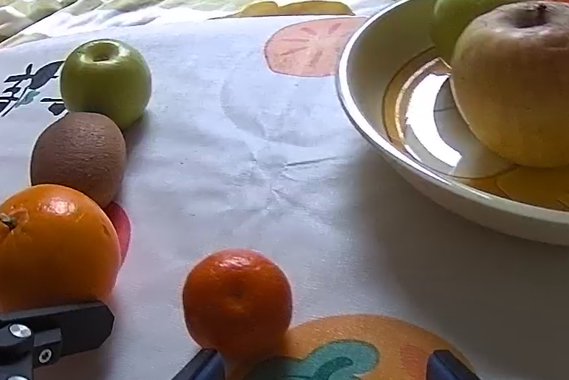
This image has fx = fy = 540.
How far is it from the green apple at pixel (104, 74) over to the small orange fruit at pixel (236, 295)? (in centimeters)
16.4
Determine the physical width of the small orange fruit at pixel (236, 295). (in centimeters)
3.6
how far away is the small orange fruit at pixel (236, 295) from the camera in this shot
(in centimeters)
16.8
